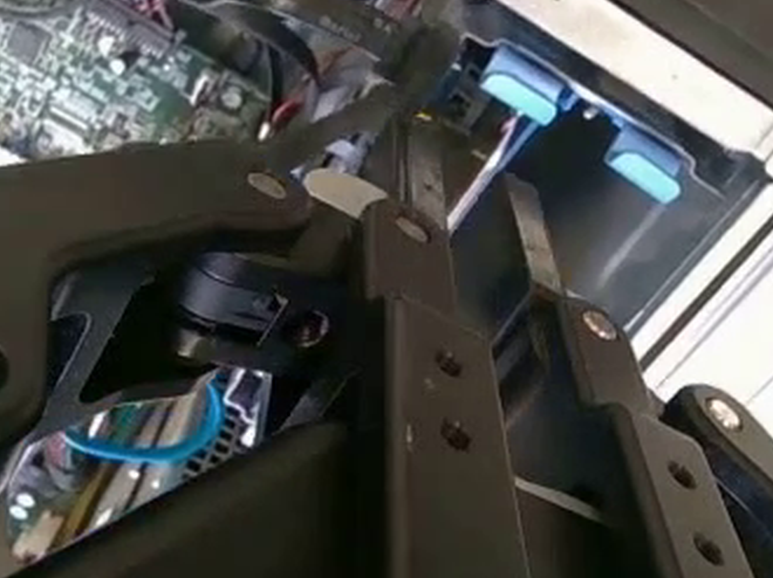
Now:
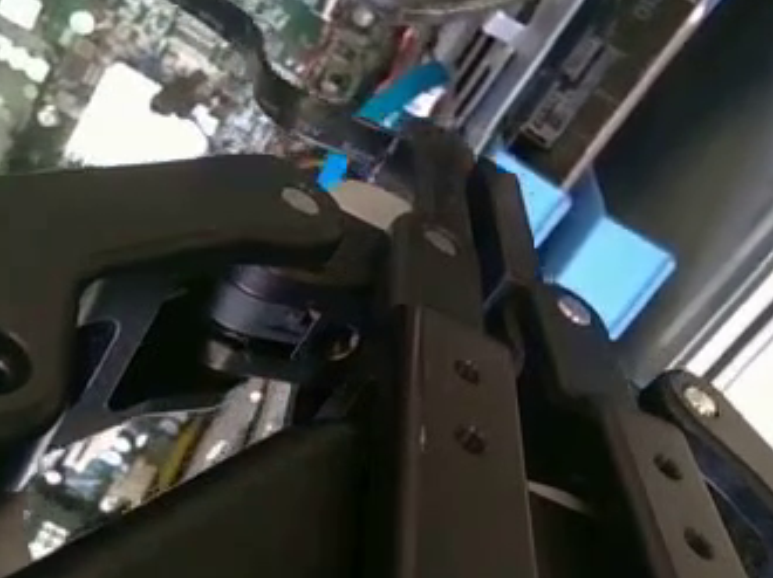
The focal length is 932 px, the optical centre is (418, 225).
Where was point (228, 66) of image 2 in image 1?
[101, 148]
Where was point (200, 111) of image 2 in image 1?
hidden
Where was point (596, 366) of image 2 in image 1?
on the gripper
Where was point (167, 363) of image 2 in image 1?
on the gripper
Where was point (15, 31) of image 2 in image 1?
out of view
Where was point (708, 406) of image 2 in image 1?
on the gripper
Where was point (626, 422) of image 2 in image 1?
on the gripper
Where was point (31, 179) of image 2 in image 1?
on the gripper
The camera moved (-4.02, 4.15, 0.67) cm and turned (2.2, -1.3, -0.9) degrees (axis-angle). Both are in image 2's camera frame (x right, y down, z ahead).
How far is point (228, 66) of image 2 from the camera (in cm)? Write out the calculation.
Match in image 1: (101, 148)
Lens distortion: small
With the camera's turn undone = (101, 148) rotated by (-2.2, 1.3, 0.9) degrees = (126, 180)
Shift in y = 180 - 66 = 114 px
Pixels from centre = 180 - 225 = -45 px
Depth = (focal length × move down - pixels from centre × move ahead) / shift = (932 × 4.15 - (-45) × 0.67) / 114 = (3867.8 - (-30.15)) / 114 = 3897.95 / 114 = 34.2 cm
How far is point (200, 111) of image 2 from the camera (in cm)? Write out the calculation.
Match in image 1: hidden, so can't triangulate
Estimated depth ≈ 34.9 cm
